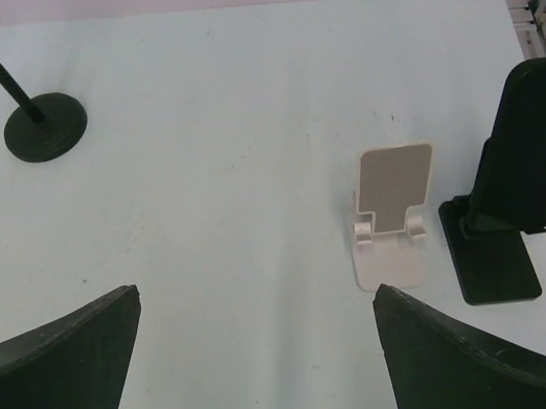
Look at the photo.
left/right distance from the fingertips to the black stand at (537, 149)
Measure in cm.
21.5cm right
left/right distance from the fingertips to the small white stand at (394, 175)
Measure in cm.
11.8cm right
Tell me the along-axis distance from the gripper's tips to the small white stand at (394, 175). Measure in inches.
About 7.5in
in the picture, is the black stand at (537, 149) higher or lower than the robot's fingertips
Higher
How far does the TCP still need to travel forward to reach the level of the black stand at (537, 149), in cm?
About 17.4cm
